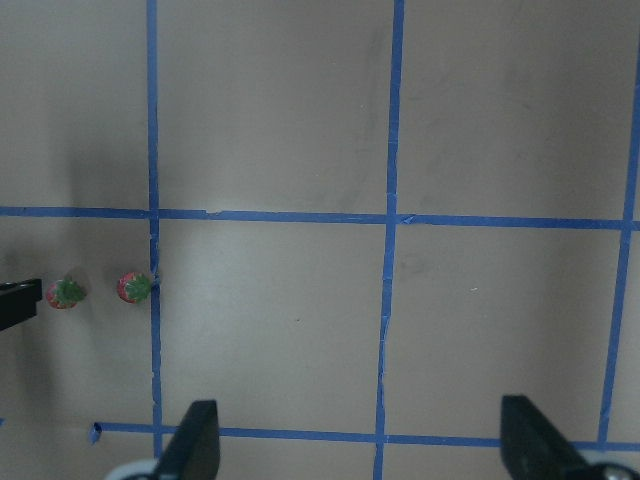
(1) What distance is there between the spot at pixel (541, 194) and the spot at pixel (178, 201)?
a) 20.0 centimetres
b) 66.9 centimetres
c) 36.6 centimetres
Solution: c) 36.6 centimetres
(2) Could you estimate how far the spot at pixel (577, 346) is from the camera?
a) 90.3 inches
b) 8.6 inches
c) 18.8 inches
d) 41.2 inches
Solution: c) 18.8 inches
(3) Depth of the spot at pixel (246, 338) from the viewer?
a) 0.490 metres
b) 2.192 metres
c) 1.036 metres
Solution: a) 0.490 metres
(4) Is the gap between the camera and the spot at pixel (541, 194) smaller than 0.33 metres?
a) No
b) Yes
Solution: a) No
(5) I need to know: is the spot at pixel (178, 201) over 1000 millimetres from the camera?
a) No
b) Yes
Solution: a) No
